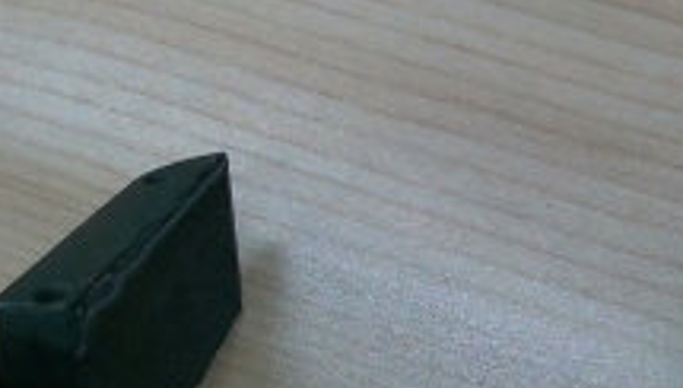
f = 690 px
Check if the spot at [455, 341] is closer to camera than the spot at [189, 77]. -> yes
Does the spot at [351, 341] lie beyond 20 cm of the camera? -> no
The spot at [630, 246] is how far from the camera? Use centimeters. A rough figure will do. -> 11 cm from the camera.
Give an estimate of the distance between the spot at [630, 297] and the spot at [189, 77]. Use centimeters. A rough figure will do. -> It's about 9 cm.
